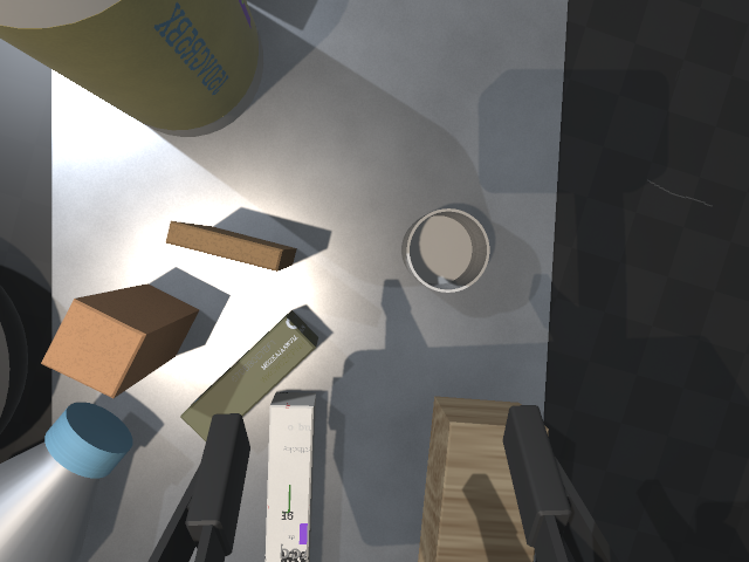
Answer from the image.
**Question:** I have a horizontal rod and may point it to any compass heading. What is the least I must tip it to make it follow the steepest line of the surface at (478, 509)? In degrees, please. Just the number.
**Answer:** 0

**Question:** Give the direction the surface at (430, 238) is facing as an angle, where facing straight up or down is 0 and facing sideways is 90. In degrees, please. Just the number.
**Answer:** 0

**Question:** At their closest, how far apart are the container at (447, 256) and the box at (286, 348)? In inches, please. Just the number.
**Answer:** 2

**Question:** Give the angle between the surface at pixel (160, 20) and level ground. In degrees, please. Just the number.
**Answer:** 90

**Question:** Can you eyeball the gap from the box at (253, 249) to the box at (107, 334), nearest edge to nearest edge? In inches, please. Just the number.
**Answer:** 1

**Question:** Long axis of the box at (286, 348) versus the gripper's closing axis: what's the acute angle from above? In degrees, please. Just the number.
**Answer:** 42

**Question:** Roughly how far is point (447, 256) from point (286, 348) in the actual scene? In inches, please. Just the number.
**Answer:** 3

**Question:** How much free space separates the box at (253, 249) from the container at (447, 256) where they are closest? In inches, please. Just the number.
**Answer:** 2

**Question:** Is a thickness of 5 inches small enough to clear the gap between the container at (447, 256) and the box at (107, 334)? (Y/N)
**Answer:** N

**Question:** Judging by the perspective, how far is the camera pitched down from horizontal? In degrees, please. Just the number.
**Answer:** 85

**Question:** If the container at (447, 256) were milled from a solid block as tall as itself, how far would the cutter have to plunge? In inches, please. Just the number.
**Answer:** 1

